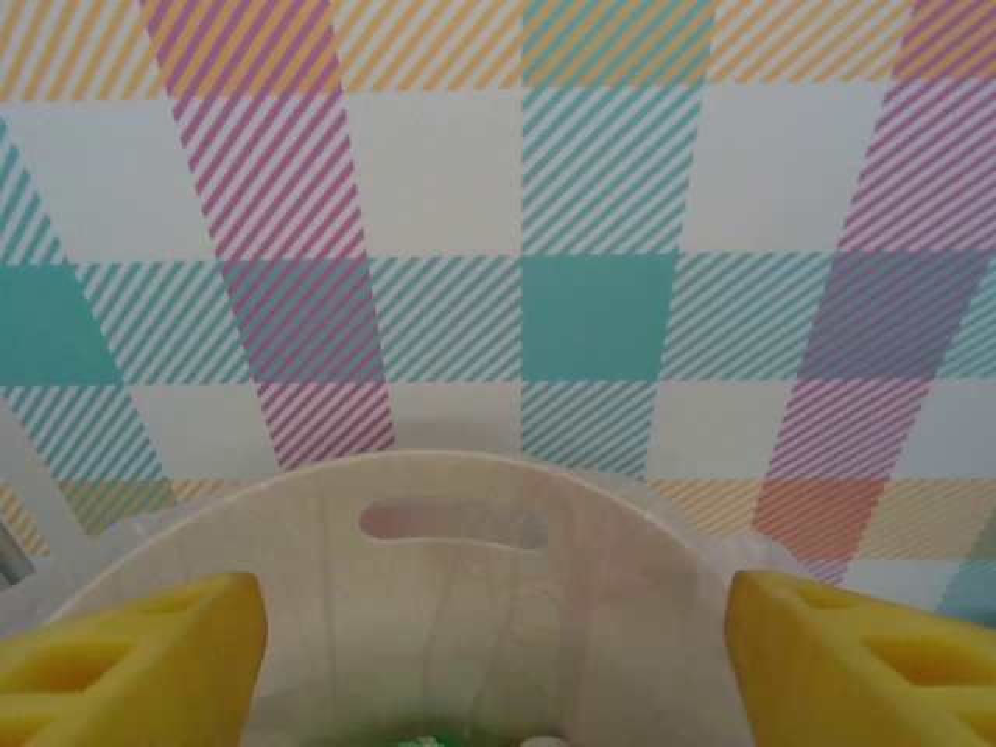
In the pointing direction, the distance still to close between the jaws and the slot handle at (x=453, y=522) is 17 centimetres.
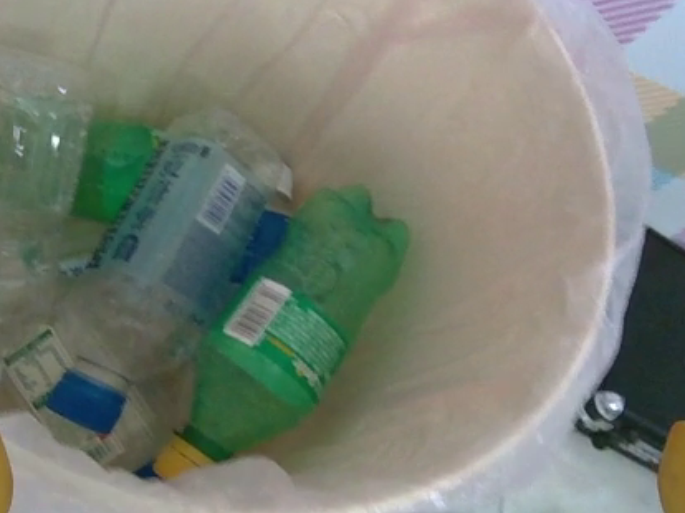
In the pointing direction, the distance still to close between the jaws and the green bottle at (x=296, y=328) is 17 centimetres.
